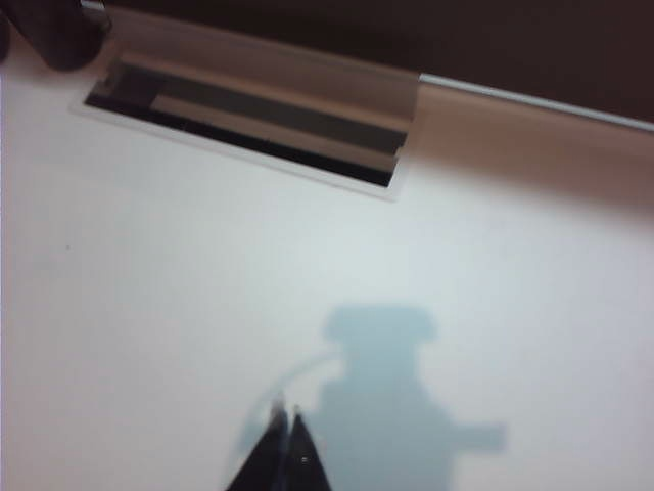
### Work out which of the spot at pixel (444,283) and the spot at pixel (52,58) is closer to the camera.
the spot at pixel (444,283)

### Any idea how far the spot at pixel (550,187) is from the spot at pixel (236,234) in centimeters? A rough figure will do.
about 32 cm

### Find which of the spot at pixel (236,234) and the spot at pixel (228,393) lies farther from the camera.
the spot at pixel (236,234)

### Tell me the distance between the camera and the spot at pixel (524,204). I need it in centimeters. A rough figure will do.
about 46 cm

